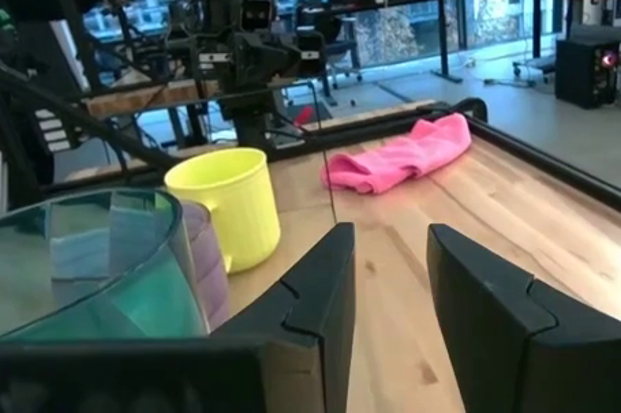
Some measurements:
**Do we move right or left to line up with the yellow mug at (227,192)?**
left

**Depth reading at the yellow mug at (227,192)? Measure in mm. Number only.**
355

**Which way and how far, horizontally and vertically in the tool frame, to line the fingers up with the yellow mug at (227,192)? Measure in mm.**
left: 118; down: 89

